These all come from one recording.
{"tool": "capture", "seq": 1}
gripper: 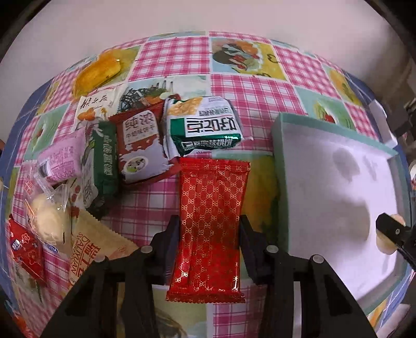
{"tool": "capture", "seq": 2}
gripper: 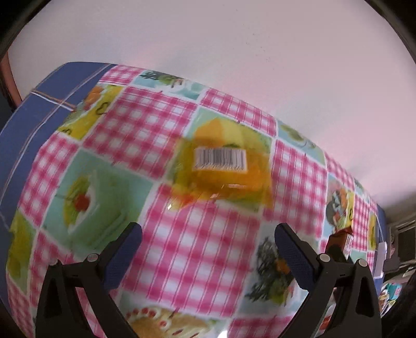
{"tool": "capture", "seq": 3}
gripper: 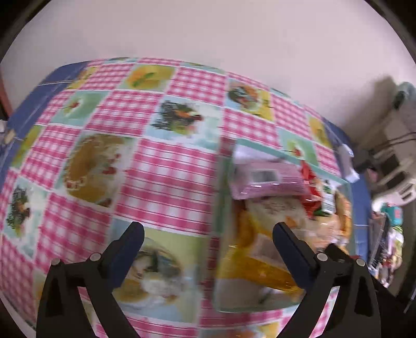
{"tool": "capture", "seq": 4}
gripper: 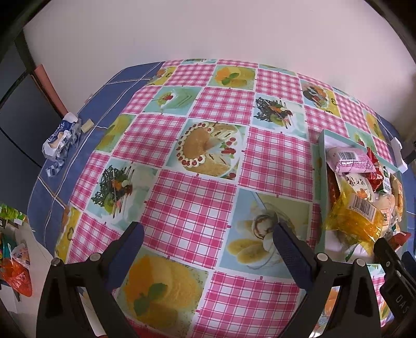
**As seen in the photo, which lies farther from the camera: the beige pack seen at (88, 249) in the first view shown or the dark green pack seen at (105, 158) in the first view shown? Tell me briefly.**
The dark green pack, by depth.

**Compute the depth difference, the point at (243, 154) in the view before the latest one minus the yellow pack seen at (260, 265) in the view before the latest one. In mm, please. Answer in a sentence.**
I'd say 130 mm.

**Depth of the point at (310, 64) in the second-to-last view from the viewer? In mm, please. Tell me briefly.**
Maybe 296 mm.

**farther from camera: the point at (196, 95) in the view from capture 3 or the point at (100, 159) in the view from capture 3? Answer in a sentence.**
It's the point at (196, 95) in the view from capture 3.

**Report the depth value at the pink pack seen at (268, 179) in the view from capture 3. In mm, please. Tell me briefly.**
Looks like 178 mm.

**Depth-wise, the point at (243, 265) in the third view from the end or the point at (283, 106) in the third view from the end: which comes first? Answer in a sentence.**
The point at (243, 265) in the third view from the end is closer to the camera.

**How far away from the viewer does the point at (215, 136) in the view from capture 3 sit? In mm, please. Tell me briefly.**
Roughly 266 mm.

